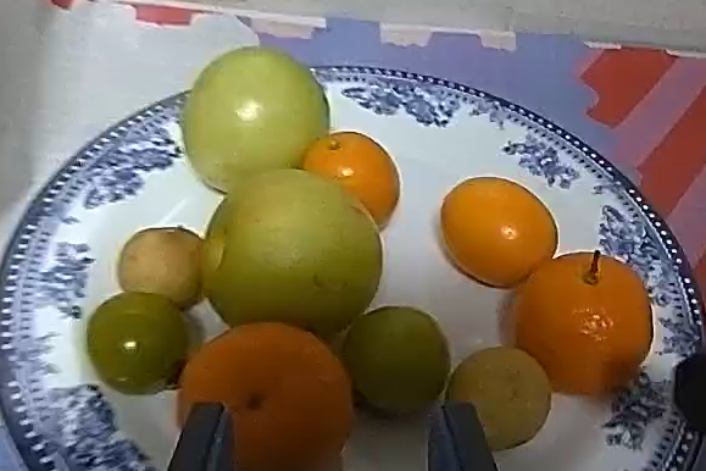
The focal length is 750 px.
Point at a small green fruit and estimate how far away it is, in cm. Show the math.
Pixel: (396, 358)
Edge pixels: (378, 309), (419, 412)
Size in pixels = √((419 − 378)² + (412 − 309)²) = 111 px
Physical size ≈ 2.9 cm
Distance from the camera = focal length × physical size / size in pixels = 750 × 2.9 / 111 = 19.6 cm
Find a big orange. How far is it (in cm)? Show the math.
Pixel: (267, 397)
Edge pixels: (211, 340), (332, 461)
Size in pixels = √((332 − 211)² + (461 − 340)²) = 171 px
Physical size ≈ 4.0 cm
Distance from the camera = focal length × physical size / size in pixels = 750 × 4.0 / 171 = 17.5 cm
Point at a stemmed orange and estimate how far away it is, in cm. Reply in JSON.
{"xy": [584, 321], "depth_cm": 18.9}
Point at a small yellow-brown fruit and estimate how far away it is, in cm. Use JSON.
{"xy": [498, 397], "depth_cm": 18.7}
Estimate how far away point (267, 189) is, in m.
0.196
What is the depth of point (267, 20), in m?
0.316
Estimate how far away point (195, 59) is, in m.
0.296
